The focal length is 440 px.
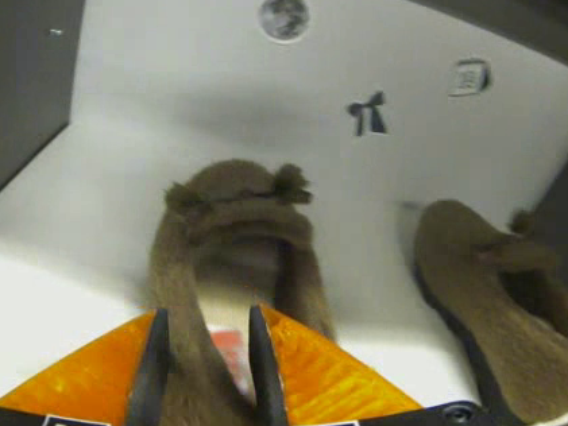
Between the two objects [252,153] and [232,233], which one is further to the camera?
[252,153]

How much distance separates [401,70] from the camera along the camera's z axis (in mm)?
327

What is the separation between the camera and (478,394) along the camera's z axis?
0.737ft

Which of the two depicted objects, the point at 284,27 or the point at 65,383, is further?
the point at 284,27

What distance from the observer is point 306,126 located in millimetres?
356

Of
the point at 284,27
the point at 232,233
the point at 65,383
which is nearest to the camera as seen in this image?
the point at 65,383

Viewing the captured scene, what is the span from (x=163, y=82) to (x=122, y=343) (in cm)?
26.8

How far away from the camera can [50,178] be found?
10.76 inches

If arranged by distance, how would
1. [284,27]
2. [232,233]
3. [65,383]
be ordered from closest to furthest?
[65,383], [232,233], [284,27]

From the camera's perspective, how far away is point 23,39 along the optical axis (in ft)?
0.67

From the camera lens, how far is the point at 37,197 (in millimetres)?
252

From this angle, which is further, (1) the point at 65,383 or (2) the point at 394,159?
(2) the point at 394,159

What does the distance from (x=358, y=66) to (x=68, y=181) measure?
245mm

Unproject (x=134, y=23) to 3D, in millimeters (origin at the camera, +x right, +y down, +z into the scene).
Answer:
(-116, -166, 292)

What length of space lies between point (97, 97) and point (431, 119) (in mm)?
294

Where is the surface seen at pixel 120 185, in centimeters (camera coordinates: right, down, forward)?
(-11.8, -2.0, 29.7)

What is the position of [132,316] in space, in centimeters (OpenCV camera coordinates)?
(-7.6, 6.4, 21.0)

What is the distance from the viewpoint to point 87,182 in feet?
0.94

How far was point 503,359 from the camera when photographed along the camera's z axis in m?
0.21

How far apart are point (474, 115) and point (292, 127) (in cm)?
17.0

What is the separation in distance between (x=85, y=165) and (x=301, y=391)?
10.69 inches

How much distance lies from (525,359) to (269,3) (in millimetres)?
319

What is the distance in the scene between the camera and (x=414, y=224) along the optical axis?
1.287 ft
